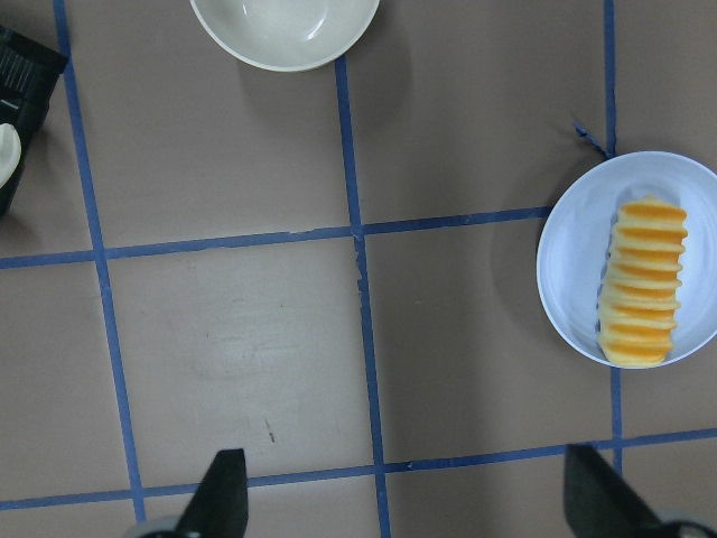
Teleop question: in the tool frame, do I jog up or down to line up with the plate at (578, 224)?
In the tool frame, the vertical direction toward the plate at (578, 224) is up.
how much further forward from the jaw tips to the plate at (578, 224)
The gripper's remaining advance to be level with the plate at (578, 224) is 34.0 cm.
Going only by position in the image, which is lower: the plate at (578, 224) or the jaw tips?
The jaw tips are lower in the image.
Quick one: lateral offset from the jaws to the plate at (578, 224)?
To be in line with the plate at (578, 224), the fingertips should slide 18.9 cm right.
